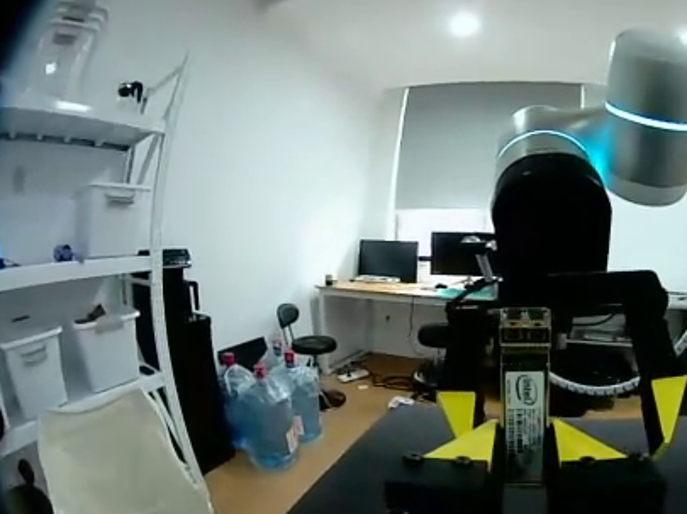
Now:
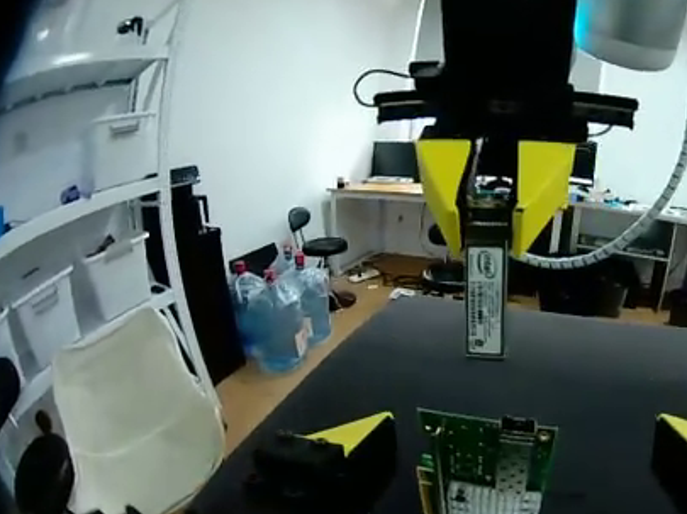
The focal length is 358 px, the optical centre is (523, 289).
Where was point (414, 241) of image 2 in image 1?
[403, 342]
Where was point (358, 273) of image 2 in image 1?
[347, 373]
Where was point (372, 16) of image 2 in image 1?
[358, 110]
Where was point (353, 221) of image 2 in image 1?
[341, 320]
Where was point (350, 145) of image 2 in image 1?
[337, 241]
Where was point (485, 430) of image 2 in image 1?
out of view
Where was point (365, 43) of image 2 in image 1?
[352, 138]
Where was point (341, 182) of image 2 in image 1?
[329, 279]
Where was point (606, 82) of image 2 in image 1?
hidden
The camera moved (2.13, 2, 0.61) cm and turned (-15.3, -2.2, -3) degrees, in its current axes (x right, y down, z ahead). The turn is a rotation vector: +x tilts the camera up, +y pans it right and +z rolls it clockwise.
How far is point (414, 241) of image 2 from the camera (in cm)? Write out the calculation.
Same point in image 1: (403, 342)
Lens distortion: small
Corrected for the turn = (403, 342) rotated by (15.3, 2.2, 3) degrees = (418, 240)
Parallax in x = 418 - 414 = 4 px, too small to triangulate
Depth ≈ 317.8 cm
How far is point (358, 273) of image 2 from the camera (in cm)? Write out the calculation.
Same point in image 1: (347, 373)
Lens distortion: too large to triangulate
Depth ≈ 271.0 cm
